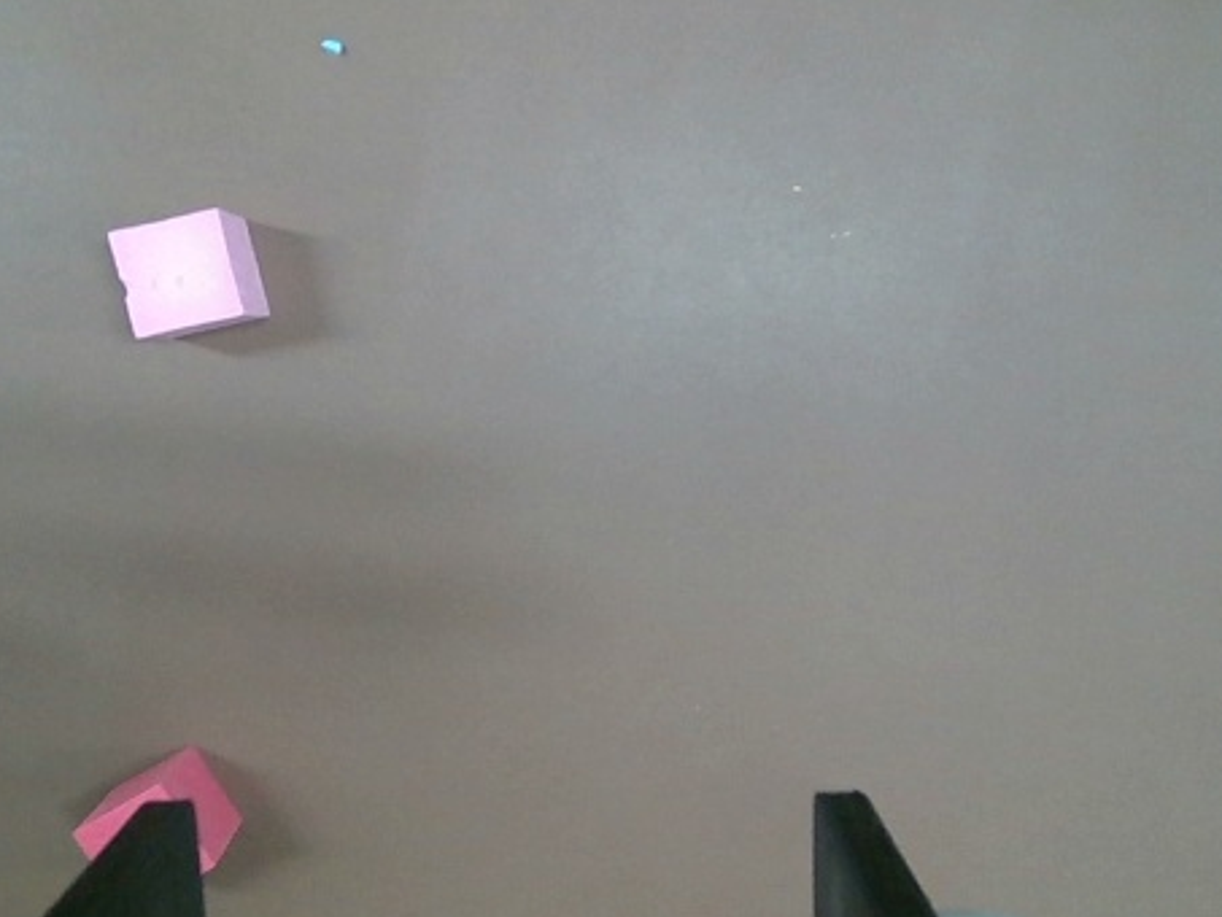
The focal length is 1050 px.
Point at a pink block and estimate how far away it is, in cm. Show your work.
Location: (184, 268)
Opposite edges: (125, 289), (254, 259)
Apparent span = sqrt((254 - 125)^2 + (289 - 259)^2) = 132 px
Real span: about 7.1 cm
Distance = focal length * real span / apparent span = 1050 * 7.1 / 132 = 56.5 cm
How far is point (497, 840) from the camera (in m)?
0.665
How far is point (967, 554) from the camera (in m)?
0.653
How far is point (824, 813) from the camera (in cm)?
14.5
